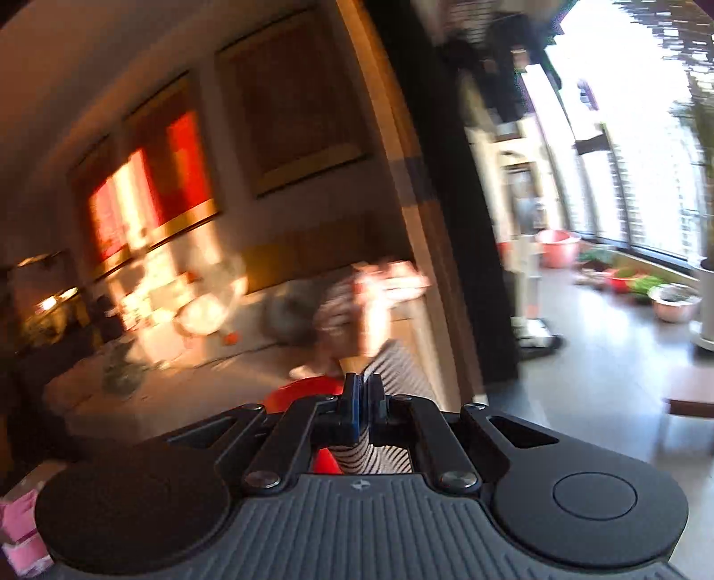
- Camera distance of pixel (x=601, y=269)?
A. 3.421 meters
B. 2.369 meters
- B.
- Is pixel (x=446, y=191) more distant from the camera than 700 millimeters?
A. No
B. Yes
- B.
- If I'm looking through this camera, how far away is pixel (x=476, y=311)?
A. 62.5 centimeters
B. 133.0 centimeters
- B.
